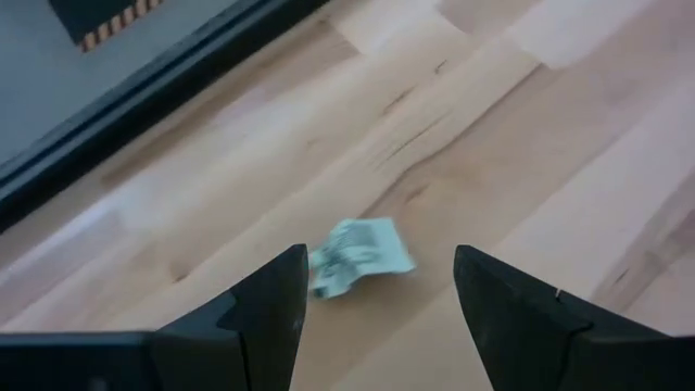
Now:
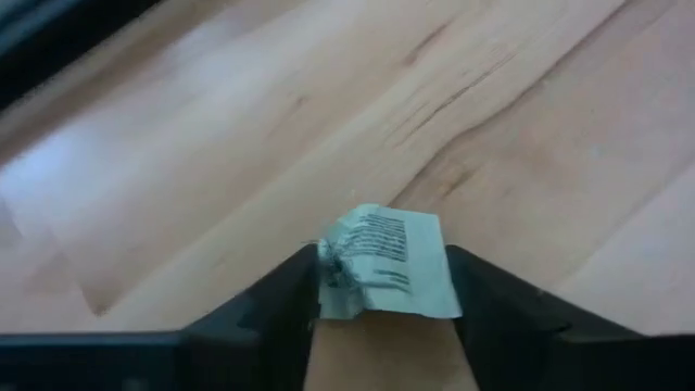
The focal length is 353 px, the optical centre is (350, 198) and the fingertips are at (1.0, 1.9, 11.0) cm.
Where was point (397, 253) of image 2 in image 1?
[370, 243]
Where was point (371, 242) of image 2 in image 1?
[352, 239]
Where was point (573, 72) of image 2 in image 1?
[494, 120]
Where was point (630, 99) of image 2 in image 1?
[531, 137]
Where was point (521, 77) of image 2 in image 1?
[459, 124]
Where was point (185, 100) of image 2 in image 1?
[235, 142]
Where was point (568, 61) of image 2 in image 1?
[491, 113]
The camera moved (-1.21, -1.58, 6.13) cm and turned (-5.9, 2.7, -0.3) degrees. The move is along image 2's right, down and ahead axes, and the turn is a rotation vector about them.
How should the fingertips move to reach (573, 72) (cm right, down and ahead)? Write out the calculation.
Same point in image 1: (494, 120)
Lens distortion: small
Without the rotation = (494, 120) rotated by (5.9, -2.7, 0.3) degrees = (479, 83)
Shift in x = 479 − 573 = -94 px
Pixels from centre = 479 − 350 = 129 px
Depth = (focal length × move right − pixels from centre × move ahead) / shift = (353 × (-1.21) − 129 × 6.13) / (-94) = (-427.13 − 790.77) / (-94) = -1217.9 / (-94) = 13.0 cm
Right of the camera = (x − centre x) × depth / focal length = (573 − 350) × 13.0 / 353 = 8.2 cm
Down from the camera = (y − centre y) × depth / focal length = (72 − 198) × 13.0 / 353 = -4.6 cm
Offset = (right, down, depth) − fingertips = (8.2, -4.6, 13.0) − (1.0, 1.9, 11.0) = (7.2, -6.5, 2.0) cm
Between the fingers? no
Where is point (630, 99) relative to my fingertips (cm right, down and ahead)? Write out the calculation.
Same point in image 1: (531, 137)
Lens distortion: small
Without the rotation = (531, 137) rotated by (5.9, -2.7, 0.3) degrees = (515, 102)
Shift in x = 515 − 630 = -115 px
Pixels from centre = 515 − 350 = 165 px
Depth = (focal length × move right − pixels from centre × move ahead) / shift = (353 × (-1.21) − 165 × 6.13) / (-115) = (-427.13 − 1011.45) / (-115) = -1438.58 / (-115) = 12.5 cm
Right of the camera ≈ 10.1 cm
Down from the camera ≈ -3.6 cm
Offset = (right, down, depth) − fingertips = (10.1, -3.6, 12.5) − (1.0, 1.9, 11.0) = (9.1, -5.5, 1.5) cm
Between the fingers? no
